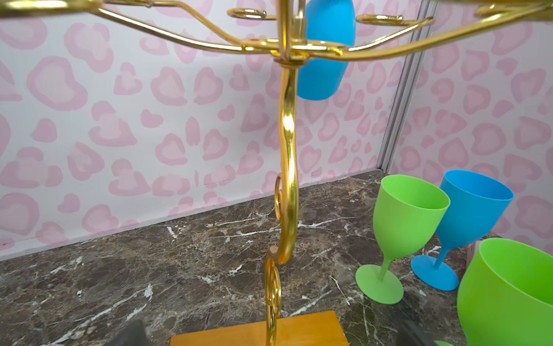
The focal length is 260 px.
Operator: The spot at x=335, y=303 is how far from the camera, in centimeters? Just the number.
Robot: 38.3
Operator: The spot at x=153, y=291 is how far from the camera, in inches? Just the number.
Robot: 14.6
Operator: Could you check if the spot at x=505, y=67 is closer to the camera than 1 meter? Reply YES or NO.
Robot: YES
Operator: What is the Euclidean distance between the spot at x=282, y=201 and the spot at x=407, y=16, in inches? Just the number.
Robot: 28.7
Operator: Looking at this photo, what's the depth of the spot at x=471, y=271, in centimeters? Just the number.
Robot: 26.0
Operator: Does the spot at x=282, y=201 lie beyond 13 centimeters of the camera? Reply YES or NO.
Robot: YES
